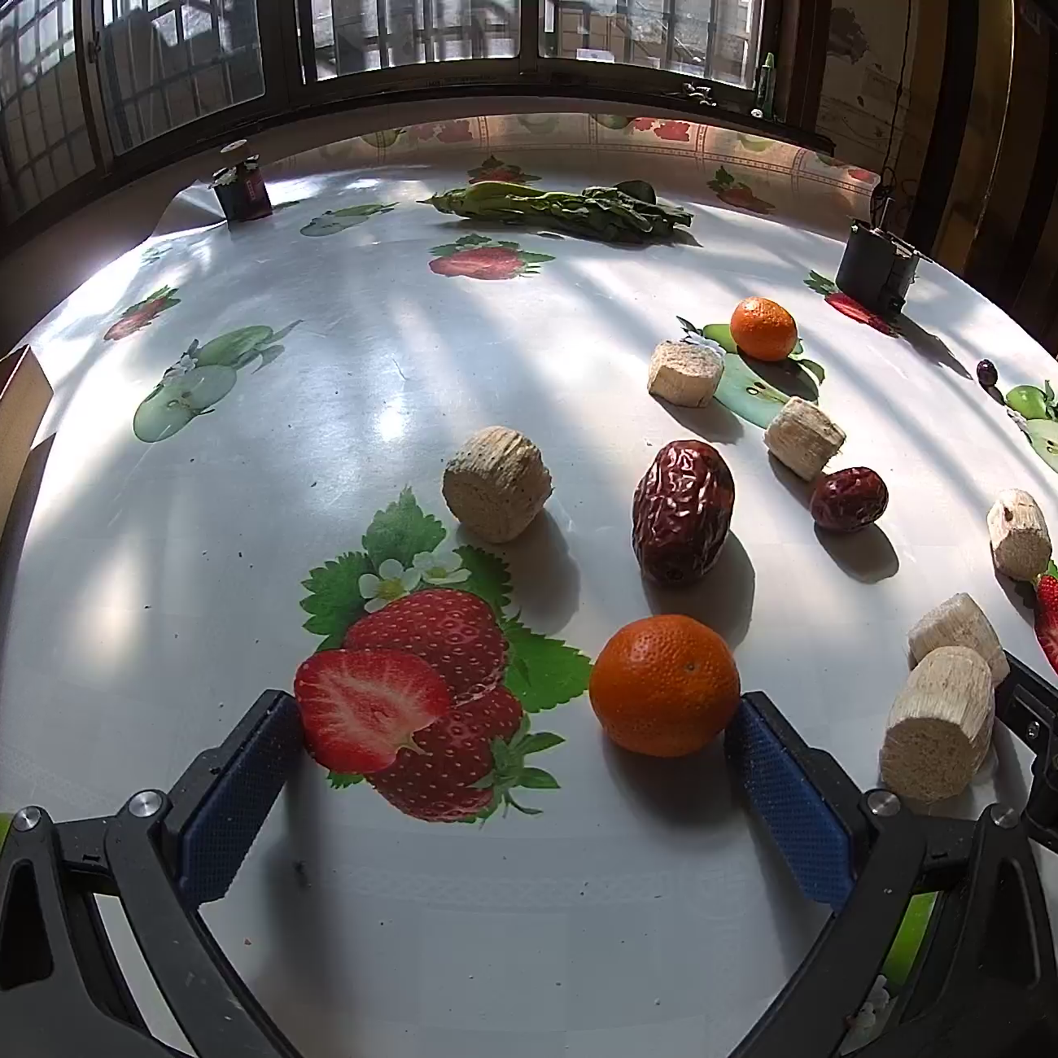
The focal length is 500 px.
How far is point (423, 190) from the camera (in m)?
0.398
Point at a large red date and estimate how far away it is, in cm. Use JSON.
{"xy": [682, 509], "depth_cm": 12.1}
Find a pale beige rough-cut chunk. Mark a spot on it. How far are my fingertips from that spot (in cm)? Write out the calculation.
Where the fingertips would meet: pixel (514, 678), depth ~ 13.1 cm
Pale beige rough-cut chunk: pixel (497, 487), depth ~ 12.3 cm
Ahead = object depth - fingertip depth = 12.3 - 13.1 = -0.8 cm
Right of the fingertips ~ -0.4 cm
Down from the fingertips ~ -5.0 cm
Straight-line distance = sqrt(ahead**2 + right**2 + down**2) = sqrt((-0.8)**2 + (-0.4)**2 + (-5.0)**2) = 5.1 cm
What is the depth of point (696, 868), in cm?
8.9
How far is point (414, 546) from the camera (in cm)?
14.0
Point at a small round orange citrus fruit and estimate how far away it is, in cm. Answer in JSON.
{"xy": [664, 681], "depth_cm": 9.1}
